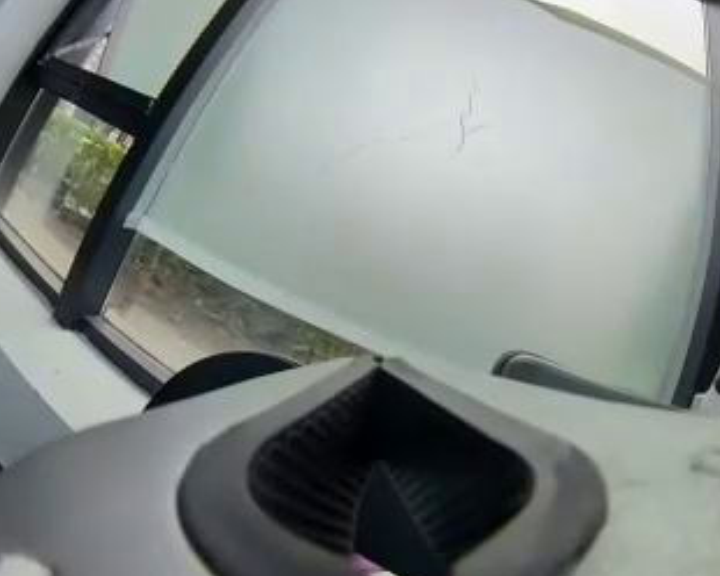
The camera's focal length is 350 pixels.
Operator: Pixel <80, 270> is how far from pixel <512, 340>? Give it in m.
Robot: about 1.198 m
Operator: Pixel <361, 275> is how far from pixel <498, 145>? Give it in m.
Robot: about 0.511 m
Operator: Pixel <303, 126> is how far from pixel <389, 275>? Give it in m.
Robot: about 0.490 m
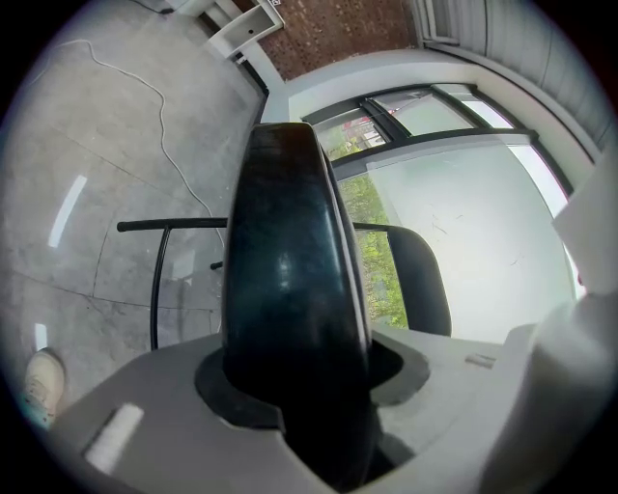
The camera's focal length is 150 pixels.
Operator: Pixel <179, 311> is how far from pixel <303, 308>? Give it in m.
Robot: about 0.534 m
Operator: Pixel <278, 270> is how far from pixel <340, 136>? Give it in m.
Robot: about 1.582 m
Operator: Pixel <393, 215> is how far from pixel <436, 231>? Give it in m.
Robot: about 0.241 m
